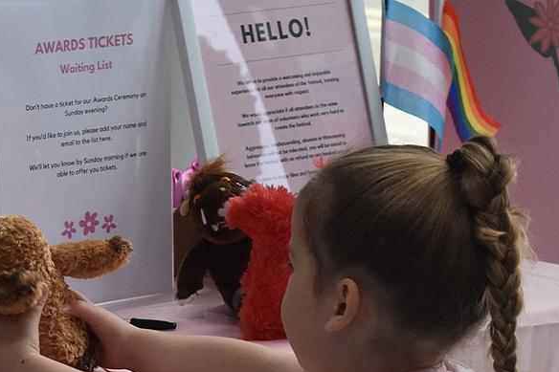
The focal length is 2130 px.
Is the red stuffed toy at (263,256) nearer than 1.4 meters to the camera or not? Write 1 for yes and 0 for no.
0
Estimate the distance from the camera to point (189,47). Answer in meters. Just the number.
2.36
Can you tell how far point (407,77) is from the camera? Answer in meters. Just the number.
2.56
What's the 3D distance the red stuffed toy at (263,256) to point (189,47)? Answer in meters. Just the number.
0.29
